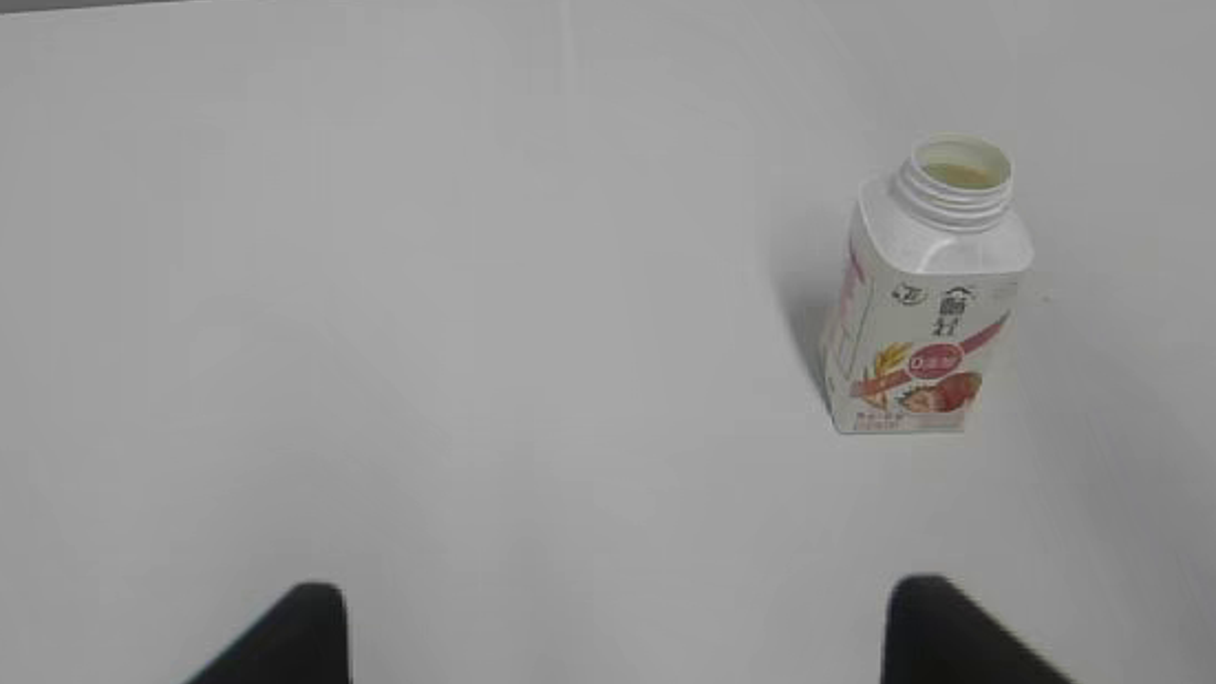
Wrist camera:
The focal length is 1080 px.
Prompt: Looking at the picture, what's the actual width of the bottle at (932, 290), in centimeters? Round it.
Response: 6 cm

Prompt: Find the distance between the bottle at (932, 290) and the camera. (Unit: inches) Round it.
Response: 14 in

